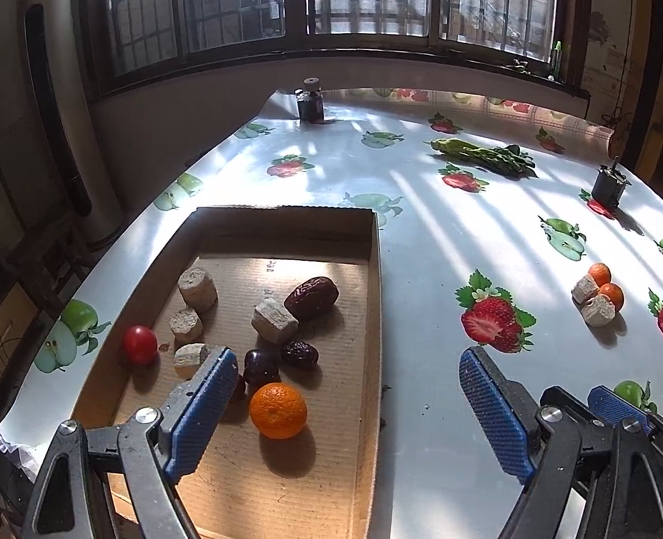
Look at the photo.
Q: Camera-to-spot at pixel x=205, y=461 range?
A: From where the picture was taken, the spot at pixel x=205, y=461 is about 0.169 meters away.
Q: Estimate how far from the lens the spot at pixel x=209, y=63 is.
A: The spot at pixel x=209, y=63 appears at a camera distance of 1.183 meters.
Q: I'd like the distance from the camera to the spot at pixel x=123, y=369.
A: Relative to the camera, the spot at pixel x=123, y=369 sits at a depth of 0.210 meters.
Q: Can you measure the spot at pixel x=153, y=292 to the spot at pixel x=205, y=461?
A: The estimated distance from the spot at pixel x=205, y=461 to the spot at pixel x=153, y=292 is 0.163 meters.
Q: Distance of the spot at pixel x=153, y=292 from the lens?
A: In this image, the depth of the spot at pixel x=153, y=292 is roughly 0.261 meters.
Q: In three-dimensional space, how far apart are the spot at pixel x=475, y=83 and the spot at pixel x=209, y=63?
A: From the spot at pixel x=475, y=83 to the spot at pixel x=209, y=63 it is 1.223 meters.
